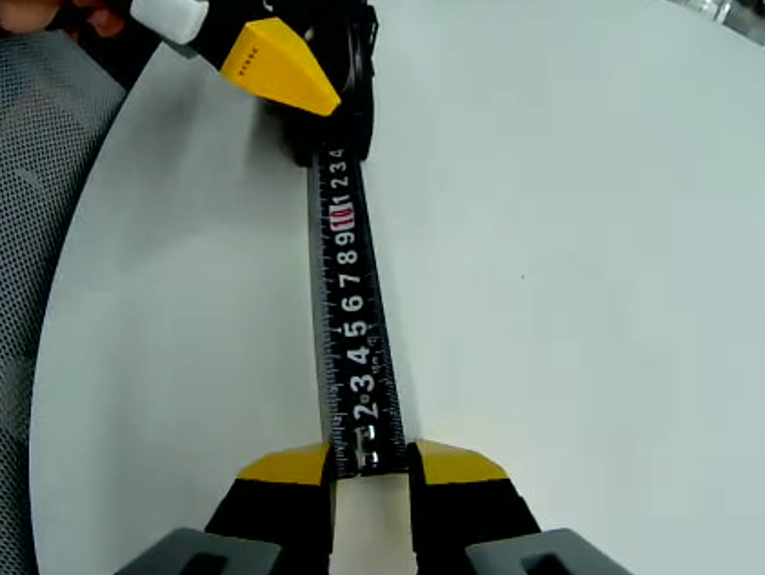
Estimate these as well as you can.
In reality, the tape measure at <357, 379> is 1 inch wide.
